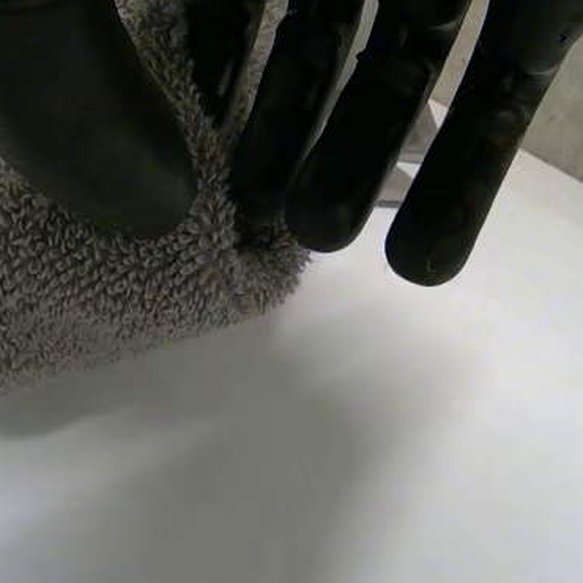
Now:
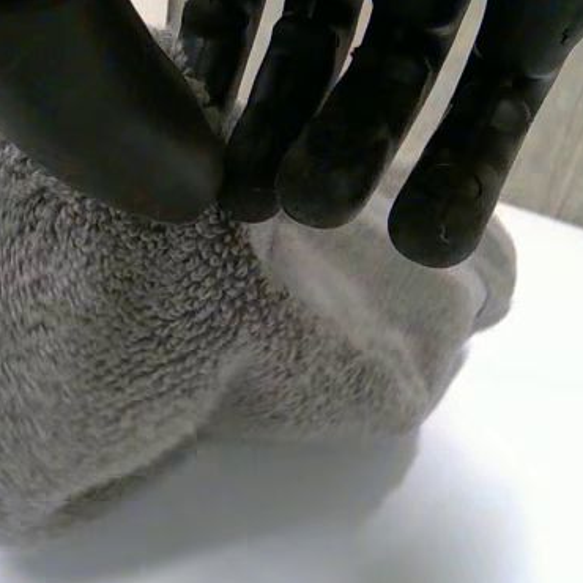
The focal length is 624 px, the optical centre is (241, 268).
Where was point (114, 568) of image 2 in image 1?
[62, 418]
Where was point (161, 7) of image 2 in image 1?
out of view
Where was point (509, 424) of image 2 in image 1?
[501, 363]
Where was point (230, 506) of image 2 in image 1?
[198, 383]
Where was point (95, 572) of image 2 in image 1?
[41, 419]
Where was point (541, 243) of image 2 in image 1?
[562, 199]
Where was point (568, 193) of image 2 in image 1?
out of view
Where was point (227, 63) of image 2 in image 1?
on the gripper
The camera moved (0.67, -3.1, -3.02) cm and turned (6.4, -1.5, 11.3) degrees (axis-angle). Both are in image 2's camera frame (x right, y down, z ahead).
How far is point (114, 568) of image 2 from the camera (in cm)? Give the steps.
Match in image 1: (62, 418)
Lens distortion: small
Corrected for the turn = (62, 418) rotated by (-6.4, 1.5, -11.3) degrees = (114, 524)
Disparity in y = 524 - 568 = -44 px
Pixels from centre = 524 - 268 = 256 px
Depth = (focal length · move down - pixels from centre · move ahead) / disparity = (624 · (-3.1) - 256 · (-3.02)) / (-44) = (-1934.4 - (-773.12)) / (-44) = -1161.28 / (-44) = 26.4 cm
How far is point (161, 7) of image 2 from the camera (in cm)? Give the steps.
Match in image 1: out of view, so can't triangulate
Depth ≈ 86.2 cm
